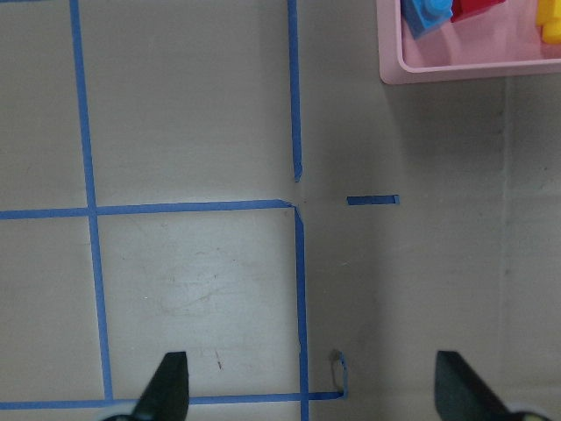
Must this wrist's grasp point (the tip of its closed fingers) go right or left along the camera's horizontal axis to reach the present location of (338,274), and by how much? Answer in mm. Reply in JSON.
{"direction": "right", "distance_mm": 53}

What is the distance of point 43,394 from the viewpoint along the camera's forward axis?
19.71 inches

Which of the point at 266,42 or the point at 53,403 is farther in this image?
the point at 53,403

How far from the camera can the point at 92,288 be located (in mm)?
485

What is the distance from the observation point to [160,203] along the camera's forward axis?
18.63 inches

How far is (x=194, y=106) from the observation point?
46.0cm

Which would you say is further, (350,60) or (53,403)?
(53,403)

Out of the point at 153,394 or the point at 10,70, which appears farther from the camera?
the point at 10,70

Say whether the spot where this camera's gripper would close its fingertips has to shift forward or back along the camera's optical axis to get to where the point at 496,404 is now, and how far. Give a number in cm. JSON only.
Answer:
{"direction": "back", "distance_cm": 4.9}

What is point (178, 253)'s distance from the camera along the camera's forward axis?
0.480 meters

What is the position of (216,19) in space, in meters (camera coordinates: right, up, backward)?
(-0.076, 0.210, -0.449)

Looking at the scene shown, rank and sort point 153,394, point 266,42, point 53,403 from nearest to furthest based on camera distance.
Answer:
1. point 153,394
2. point 266,42
3. point 53,403

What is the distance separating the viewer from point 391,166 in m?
0.468

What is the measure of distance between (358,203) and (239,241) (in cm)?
14.7

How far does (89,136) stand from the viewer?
46.4 cm

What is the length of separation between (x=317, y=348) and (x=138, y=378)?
0.224 metres

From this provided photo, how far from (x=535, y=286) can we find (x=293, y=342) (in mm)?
299

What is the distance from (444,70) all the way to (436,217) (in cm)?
17.4

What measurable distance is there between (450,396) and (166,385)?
0.091m

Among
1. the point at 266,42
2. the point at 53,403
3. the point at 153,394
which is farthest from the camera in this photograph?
the point at 53,403

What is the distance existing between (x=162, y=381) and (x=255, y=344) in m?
0.388

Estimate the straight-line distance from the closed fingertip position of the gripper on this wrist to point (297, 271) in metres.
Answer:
0.323

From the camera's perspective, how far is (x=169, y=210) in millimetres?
474

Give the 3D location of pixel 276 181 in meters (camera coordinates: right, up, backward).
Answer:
(-0.009, 0.033, -0.470)

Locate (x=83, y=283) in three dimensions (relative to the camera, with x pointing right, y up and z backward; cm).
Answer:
(-24.0, -8.8, -48.4)

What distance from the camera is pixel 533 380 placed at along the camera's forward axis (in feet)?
1.646

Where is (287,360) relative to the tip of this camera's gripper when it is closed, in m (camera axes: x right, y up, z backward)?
(-0.007, -0.126, -0.336)
